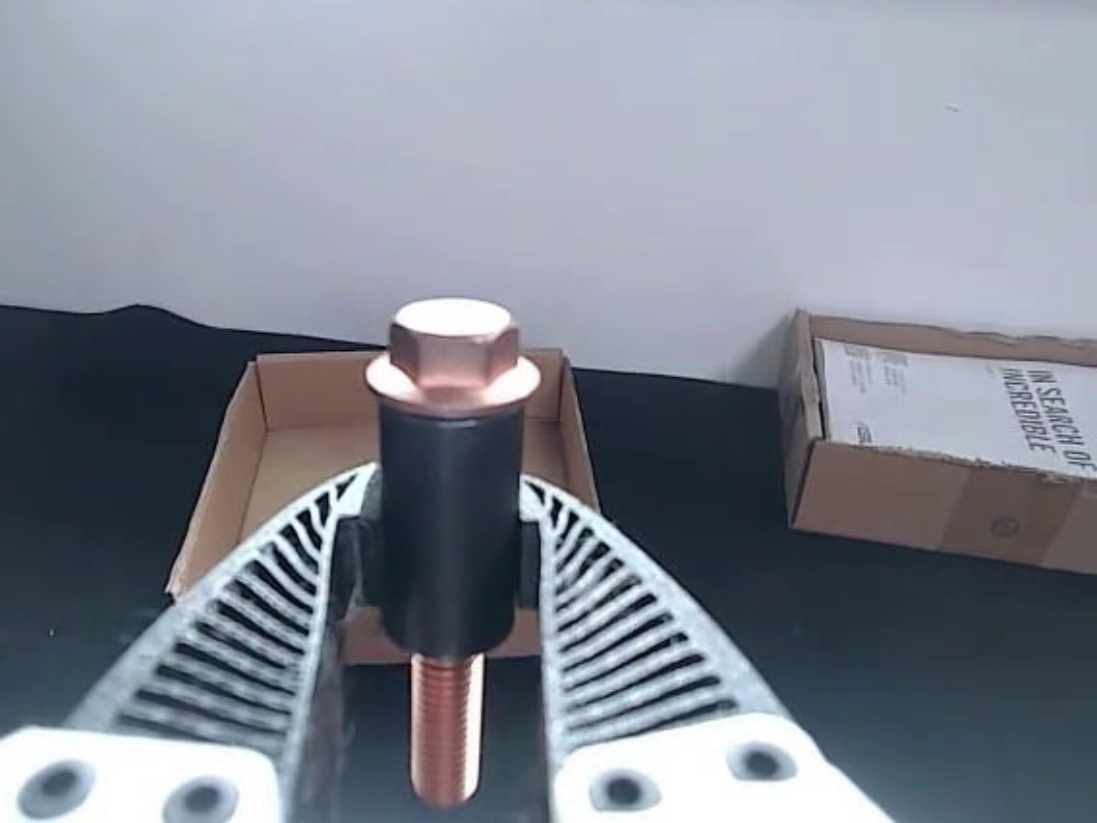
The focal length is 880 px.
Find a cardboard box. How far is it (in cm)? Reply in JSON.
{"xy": [300, 416], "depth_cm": 46.5}
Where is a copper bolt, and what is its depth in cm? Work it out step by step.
Position in the image: (447, 686)
Opposite edges: (412, 731), (479, 731)
Span in pixels = 479 - 412 = 67 px
Actual span ≈ 1.1 cm
Distance from the camera = focal length * actual span / span in pixels = 880 * 1.1 / 67 = 14.4 cm
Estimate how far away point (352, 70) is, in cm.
45.2
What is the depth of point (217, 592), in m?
0.10
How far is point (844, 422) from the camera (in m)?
0.41
